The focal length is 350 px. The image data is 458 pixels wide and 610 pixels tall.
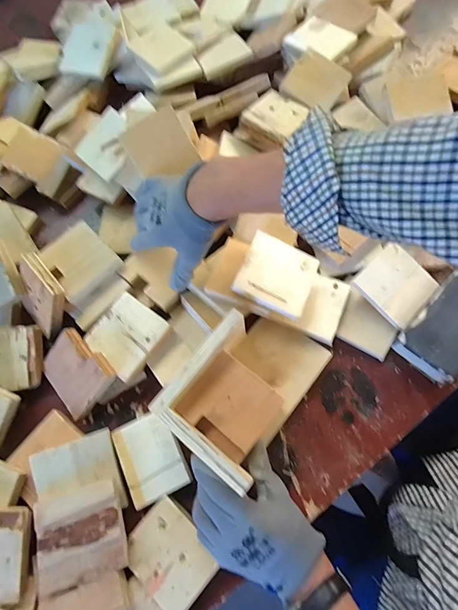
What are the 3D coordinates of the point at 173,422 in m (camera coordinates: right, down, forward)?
(-0.056, 0.120, 0.356)

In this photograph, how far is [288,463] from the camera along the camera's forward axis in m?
0.416

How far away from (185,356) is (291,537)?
0.230 m

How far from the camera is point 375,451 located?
0.414m

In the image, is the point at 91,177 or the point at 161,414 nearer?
the point at 161,414

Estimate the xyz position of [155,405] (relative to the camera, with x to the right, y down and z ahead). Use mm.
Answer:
(-77, 105, 365)

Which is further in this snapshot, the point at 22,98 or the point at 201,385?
the point at 22,98

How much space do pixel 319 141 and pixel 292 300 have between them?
19.8 centimetres

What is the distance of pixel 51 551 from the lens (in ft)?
1.201

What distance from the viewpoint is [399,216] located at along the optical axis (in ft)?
0.842

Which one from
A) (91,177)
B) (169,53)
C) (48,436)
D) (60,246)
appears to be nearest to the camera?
(48,436)

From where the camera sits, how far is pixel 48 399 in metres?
0.464

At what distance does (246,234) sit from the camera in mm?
479

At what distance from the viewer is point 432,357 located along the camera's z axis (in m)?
0.418

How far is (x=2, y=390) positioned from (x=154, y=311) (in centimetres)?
21.4

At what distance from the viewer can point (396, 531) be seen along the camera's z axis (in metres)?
0.431

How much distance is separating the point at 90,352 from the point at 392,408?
1.268 feet

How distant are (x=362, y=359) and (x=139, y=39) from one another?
0.663 metres

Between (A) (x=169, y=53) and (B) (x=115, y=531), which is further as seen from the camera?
(A) (x=169, y=53)

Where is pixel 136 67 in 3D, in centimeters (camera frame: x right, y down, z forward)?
(-16.1, -41.5, 61.0)

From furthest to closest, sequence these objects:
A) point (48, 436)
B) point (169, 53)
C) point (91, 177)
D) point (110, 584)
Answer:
point (169, 53) → point (91, 177) → point (48, 436) → point (110, 584)

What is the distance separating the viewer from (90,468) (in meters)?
0.400

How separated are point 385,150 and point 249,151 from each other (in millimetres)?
338
